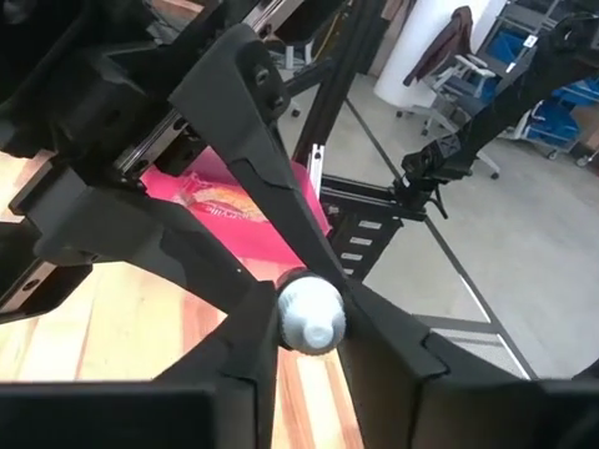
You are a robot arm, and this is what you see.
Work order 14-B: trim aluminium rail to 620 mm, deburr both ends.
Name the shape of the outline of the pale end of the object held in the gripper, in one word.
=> Round
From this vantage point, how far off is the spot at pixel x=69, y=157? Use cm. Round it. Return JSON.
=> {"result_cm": 13}
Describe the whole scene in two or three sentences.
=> Black gripper fingers pinch a small object with a whitish end over a light wooden table, where a bright pink container holds a packaged item. Another black robotic arm reaches in from the upper right. Beyond the table are a grey floor with dark lines, office chairs, a dark garment and some blue bins.
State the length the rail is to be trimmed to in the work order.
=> 620 mm
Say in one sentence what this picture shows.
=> A black robotic gripper holds a small object with a pale, rounded end above a wooden tabletop, with a pink container behind it.
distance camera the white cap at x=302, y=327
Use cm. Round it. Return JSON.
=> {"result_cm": 9}
